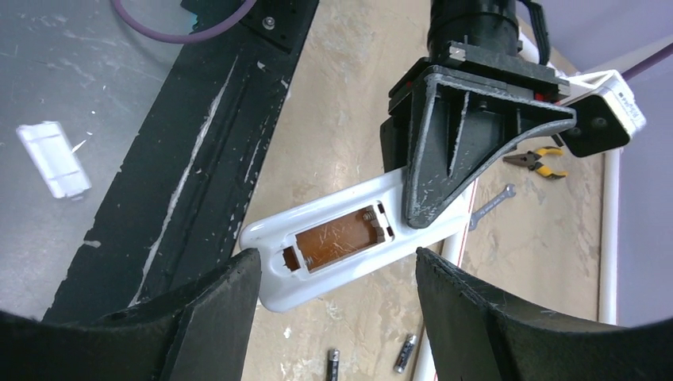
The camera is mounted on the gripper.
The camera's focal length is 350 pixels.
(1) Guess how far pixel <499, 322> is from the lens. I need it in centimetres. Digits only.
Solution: 7.0
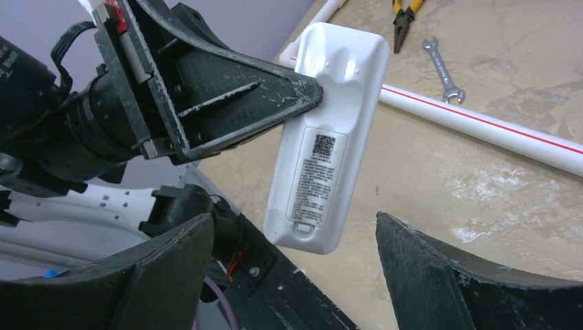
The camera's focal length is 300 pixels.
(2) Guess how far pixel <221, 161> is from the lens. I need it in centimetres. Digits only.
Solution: 63.5
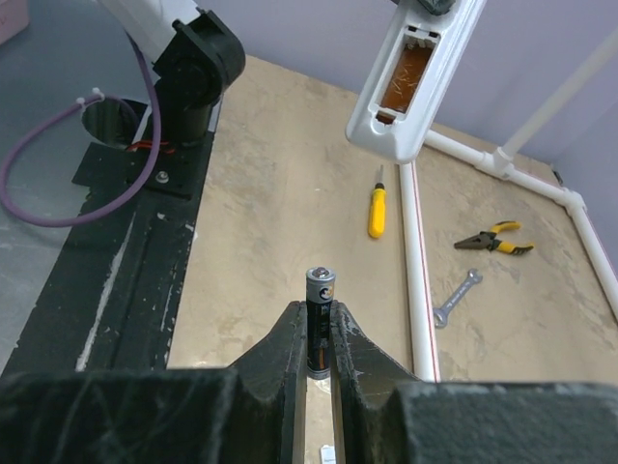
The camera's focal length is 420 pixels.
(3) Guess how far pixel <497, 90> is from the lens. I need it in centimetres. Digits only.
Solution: 79.6
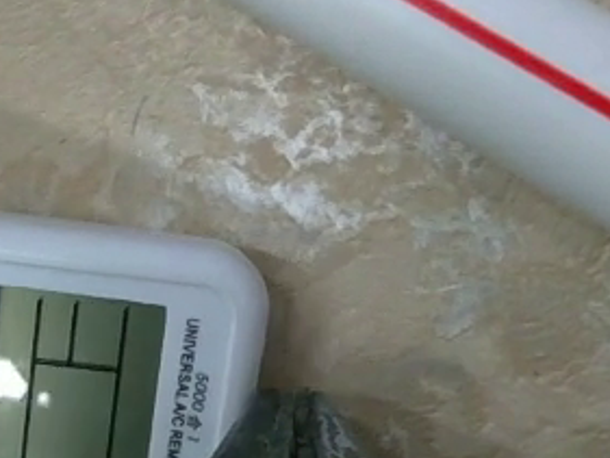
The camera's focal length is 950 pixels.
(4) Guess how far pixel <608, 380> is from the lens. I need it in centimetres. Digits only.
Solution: 14.3
